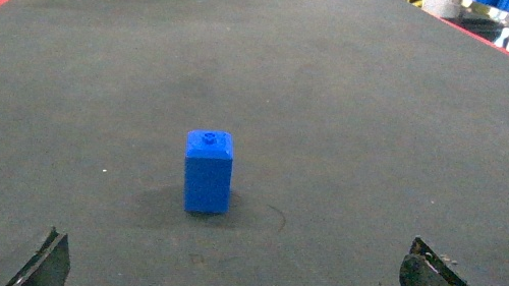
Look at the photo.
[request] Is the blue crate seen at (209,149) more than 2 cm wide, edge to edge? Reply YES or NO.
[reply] YES
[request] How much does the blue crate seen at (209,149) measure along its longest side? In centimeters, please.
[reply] 8.2 cm
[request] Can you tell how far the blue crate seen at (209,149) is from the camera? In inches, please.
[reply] 15.3 in
